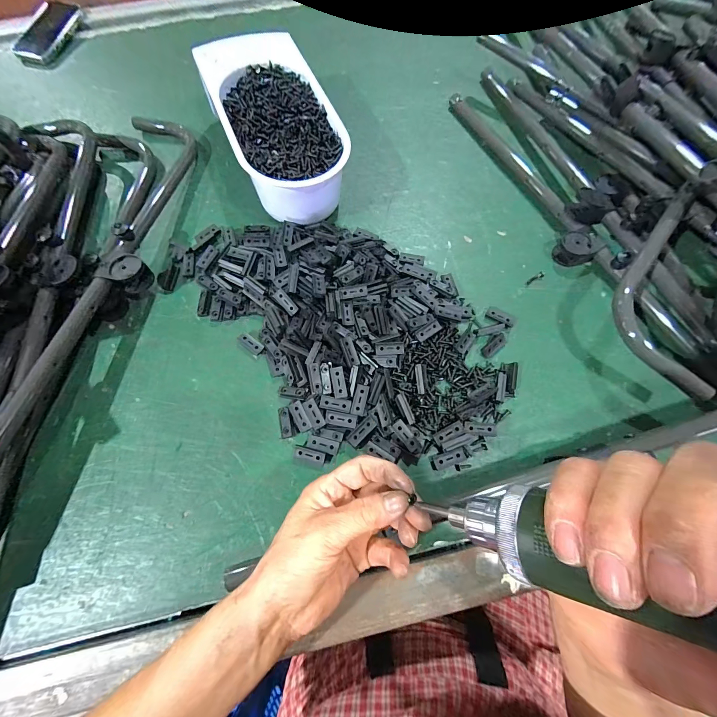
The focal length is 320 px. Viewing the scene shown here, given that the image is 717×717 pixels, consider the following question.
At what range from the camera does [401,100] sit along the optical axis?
56.6 cm

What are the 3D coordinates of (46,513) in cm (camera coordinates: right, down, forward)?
(-32.9, 16.3, 33.7)

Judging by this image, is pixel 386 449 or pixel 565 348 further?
pixel 565 348

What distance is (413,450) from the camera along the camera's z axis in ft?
1.115

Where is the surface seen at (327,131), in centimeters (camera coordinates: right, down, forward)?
(-4.2, -30.6, 43.1)

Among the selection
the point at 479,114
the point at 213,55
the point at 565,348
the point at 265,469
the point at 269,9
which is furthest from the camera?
the point at 269,9

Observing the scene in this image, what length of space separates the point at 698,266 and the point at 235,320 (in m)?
0.635

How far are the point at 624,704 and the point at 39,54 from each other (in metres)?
1.149

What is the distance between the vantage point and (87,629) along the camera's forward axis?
30.2 centimetres

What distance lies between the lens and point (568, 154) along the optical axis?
1.658 feet

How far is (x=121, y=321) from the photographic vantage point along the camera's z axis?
1.354 feet

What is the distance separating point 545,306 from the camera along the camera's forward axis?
416 millimetres

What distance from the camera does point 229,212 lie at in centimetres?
47.2

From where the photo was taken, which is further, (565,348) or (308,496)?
(565,348)

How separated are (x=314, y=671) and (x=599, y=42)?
3.370 ft

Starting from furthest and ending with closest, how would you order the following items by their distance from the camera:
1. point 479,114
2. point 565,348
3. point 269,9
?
point 269,9 > point 479,114 > point 565,348

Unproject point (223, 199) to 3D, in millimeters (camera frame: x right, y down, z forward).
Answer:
(-203, -240, 482)

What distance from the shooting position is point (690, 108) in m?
0.441

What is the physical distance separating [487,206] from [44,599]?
2.302 ft

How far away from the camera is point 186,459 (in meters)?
0.354

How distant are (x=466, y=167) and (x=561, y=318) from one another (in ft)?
0.936

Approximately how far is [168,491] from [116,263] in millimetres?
275

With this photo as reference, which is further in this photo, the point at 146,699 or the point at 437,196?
the point at 437,196
